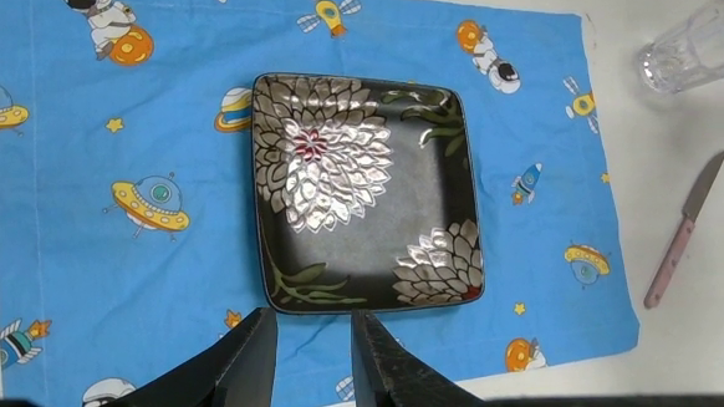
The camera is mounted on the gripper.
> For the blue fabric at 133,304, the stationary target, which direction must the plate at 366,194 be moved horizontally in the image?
left
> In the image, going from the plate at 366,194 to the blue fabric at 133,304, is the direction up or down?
down
